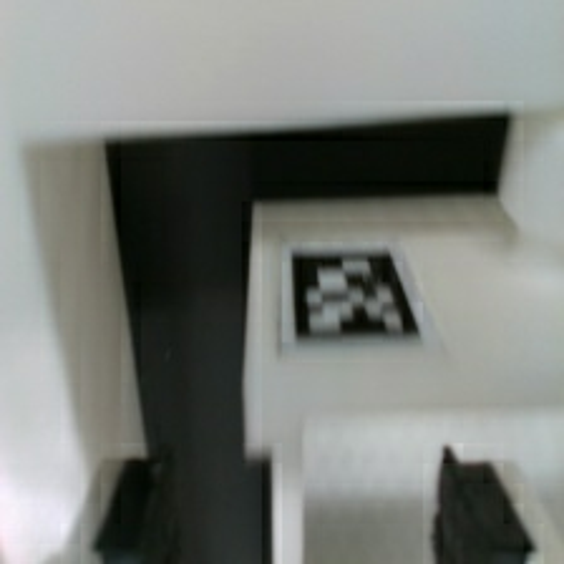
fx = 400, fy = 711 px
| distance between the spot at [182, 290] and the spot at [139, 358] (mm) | 16 |
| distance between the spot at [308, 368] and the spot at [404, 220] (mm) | 39 |
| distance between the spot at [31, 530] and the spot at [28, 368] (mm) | 22 |
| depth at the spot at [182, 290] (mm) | 97 |
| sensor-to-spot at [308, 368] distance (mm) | 58 |
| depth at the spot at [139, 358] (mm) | 102 |
